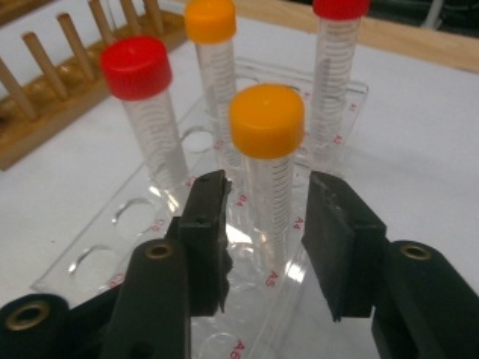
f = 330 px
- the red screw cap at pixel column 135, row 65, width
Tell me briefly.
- Roughly 2.0 cm.
